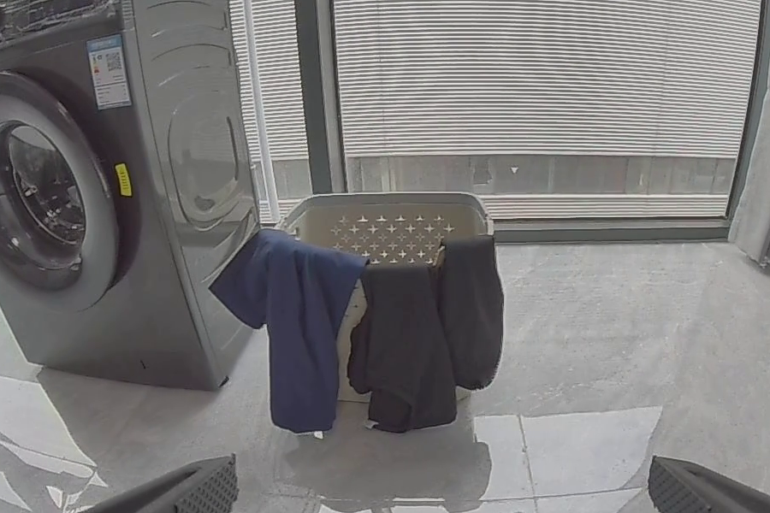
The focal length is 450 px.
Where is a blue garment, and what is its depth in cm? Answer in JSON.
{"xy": [290, 287], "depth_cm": 66.5}
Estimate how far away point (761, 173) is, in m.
1.20
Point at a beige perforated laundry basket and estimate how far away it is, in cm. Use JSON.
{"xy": [387, 227], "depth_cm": 93.1}
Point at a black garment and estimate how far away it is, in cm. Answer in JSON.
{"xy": [467, 291], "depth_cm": 67.5}
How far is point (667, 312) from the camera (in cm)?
108.1
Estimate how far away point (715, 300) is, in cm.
111.8
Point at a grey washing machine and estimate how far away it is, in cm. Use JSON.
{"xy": [85, 96], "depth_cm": 57.7}
